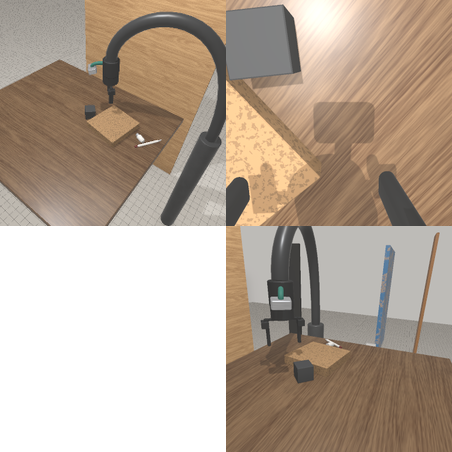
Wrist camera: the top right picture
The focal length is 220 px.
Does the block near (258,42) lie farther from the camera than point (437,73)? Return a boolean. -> false
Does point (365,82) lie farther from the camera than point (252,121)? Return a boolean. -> true
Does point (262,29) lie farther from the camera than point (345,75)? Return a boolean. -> false
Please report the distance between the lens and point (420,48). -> 7.7 inches
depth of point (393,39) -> 7.6 inches
